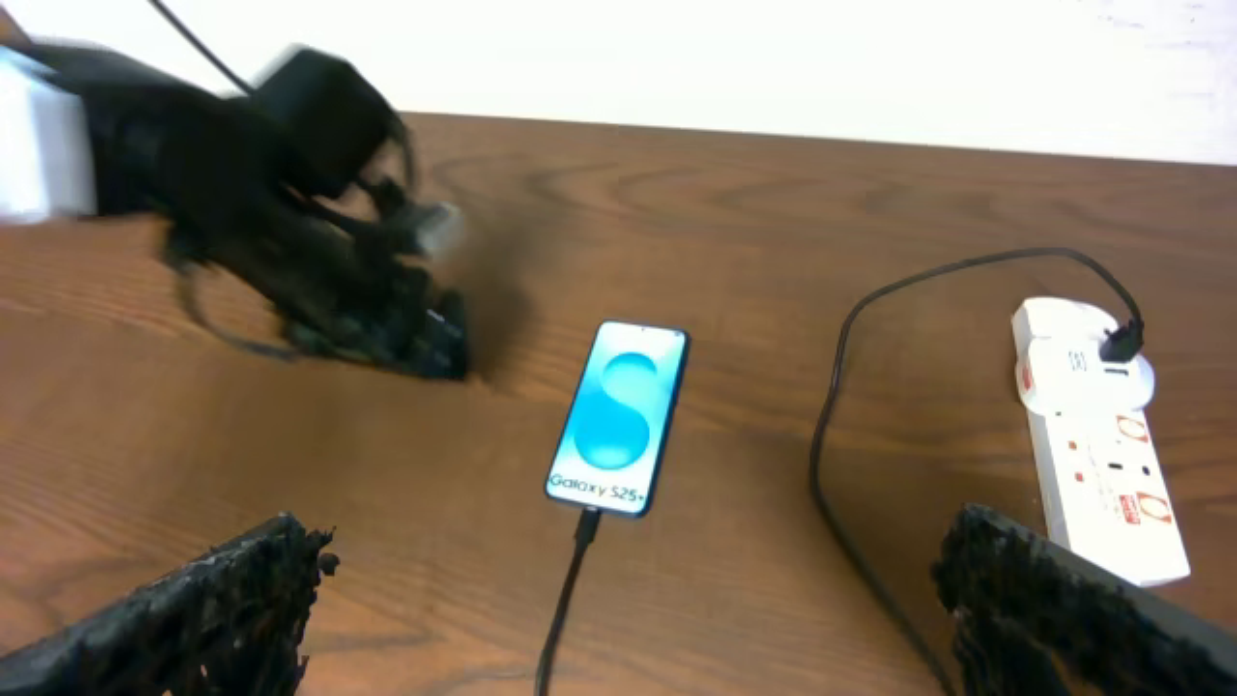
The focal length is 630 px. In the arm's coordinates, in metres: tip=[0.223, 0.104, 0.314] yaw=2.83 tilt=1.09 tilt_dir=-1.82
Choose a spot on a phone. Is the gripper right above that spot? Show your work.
Phone: at (615, 428)
Where the gripper would land: below the picture
Error right in the picture ≈ -0.034 m
Error up in the picture ≈ 0.204 m
Picture right, in the arm's axes = (cos(yaw), sin(yaw)) = (cos(2.83), sin(2.83)) = (-0.952, 0.307)
Picture up, in the arm's axes = (-sin(yaw), cos(yaw)) = (-0.307, -0.952)
Move = error right · picture right + error up · picture up = -0.034 · (-0.952, 0.307) + 0.204 · (-0.307, -0.952) = (-0.030, -0.205) m
Target = tip + move = (0.223, 0.104) + (-0.030, -0.205) = (0.193, -0.101) m
Length of the move = √((-0.030)² + (-0.205)²) = 0.207 m
Lined up (within 0.02 m)? 0.207 ≥ 0.02, so no
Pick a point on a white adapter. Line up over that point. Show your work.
White adapter: at (1085, 395)
Where the gripper would land: below the picture
Error right in the picture ≈ 0.267 m
Error up in the picture ≈ 0.187 m
Picture right, in the arm's axes = (cos(yaw), sin(yaw)) = (cos(2.83), sin(2.83)) = (-0.952, 0.307)
Picture up, in the arm's axes = (-sin(yaw), cos(yaw)) = (-0.307, -0.952)
Move = error right · picture right + error up · picture up = 0.267 · (-0.952, 0.307) + 0.187 · (-0.307, -0.952) = (-0.312, -0.096) m
Target = tip + move = (0.223, 0.104) + (-0.312, -0.096) = (-0.089, 0.008) m
Length of the move = √((-0.312)² + (-0.096)²) = 0.326 m
Already lined up (within 0.02 m)? 0.326 ≥ 0.02, so no
